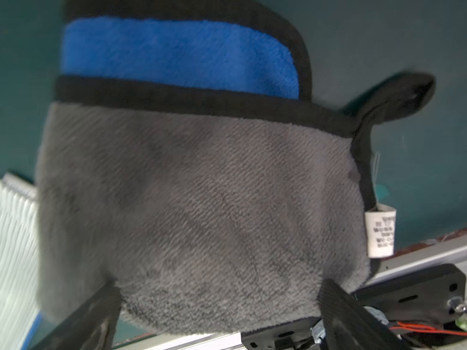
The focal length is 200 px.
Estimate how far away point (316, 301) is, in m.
0.10
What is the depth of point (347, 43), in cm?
10.0
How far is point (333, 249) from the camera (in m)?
0.11
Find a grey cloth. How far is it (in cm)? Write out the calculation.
Pixel: (209, 210)
Opposite edges: (194, 332), (211, 116)
Span in the image = √((211 − 194)² + (332 − 116)²) = 217 px
Real span ≈ 9.8 cm
Depth = focal length × real span ÷ span in the image = 200 × 9.8 ÷ 217 = 9.0 cm
